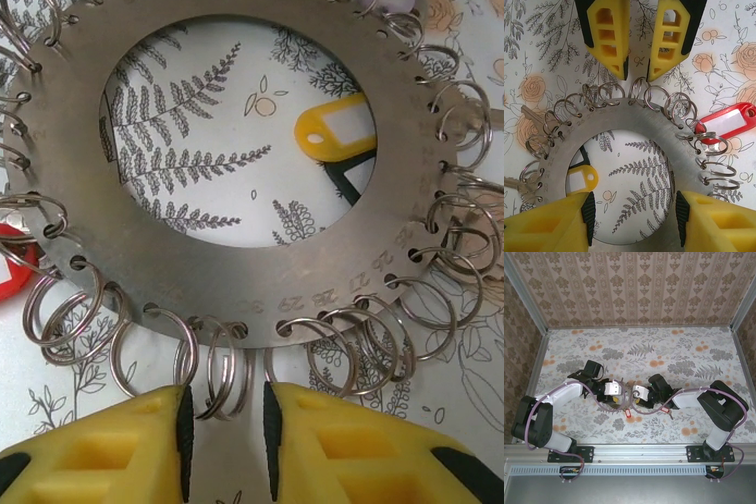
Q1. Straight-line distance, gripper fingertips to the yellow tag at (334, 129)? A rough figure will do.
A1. 0.09 m

